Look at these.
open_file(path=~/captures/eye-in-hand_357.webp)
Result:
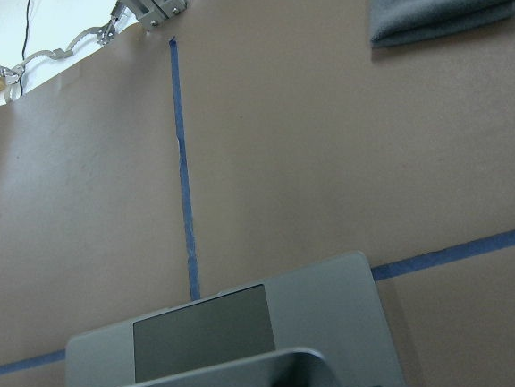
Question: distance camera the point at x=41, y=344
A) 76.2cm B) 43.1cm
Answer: B)

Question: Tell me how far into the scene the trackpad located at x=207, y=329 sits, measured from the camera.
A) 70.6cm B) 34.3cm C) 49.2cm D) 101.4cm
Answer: B)

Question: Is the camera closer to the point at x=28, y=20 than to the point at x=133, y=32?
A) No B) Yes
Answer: A)

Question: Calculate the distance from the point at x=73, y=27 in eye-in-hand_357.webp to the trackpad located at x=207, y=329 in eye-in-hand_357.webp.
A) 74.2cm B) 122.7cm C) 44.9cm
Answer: A)

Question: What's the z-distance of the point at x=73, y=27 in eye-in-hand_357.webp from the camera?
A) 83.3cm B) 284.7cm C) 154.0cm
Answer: A)

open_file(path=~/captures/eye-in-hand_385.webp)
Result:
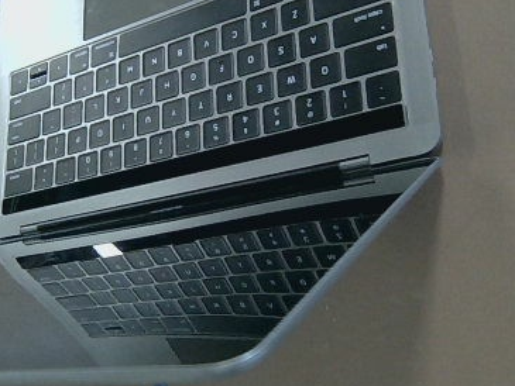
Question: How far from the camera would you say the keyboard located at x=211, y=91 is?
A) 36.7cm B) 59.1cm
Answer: A)

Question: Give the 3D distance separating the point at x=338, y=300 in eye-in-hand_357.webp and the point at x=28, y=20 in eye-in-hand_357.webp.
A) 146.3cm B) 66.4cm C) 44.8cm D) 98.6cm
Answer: D)

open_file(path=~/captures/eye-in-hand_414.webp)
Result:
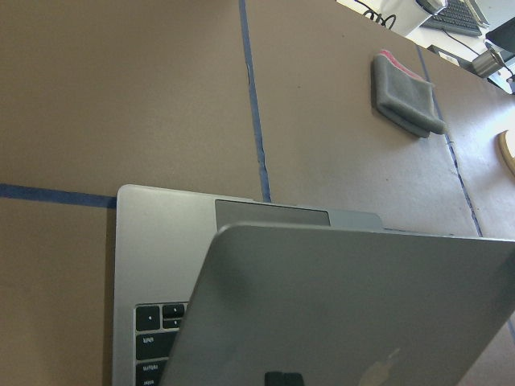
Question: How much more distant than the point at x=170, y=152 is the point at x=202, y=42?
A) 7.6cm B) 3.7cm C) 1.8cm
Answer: A)

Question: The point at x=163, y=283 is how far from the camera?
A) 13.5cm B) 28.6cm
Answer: B)

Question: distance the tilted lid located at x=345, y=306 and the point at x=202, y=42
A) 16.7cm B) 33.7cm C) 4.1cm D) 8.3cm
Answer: B)

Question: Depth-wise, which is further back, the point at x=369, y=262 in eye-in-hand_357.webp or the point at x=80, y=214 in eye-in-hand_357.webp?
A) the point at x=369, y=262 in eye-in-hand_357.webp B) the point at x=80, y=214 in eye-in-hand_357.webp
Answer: B)

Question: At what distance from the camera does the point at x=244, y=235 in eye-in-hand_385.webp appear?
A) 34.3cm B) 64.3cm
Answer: A)

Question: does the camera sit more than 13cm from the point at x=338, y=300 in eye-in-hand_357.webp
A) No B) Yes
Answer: B)

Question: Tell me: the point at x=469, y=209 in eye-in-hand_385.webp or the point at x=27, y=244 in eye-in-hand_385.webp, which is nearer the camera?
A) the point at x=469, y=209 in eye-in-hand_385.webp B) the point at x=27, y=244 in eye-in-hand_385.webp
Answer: A)

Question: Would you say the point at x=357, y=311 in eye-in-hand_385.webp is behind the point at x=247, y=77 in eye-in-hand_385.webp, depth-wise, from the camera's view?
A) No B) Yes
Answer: A)

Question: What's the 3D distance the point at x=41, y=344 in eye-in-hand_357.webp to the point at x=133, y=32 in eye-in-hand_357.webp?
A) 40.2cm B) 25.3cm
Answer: A)

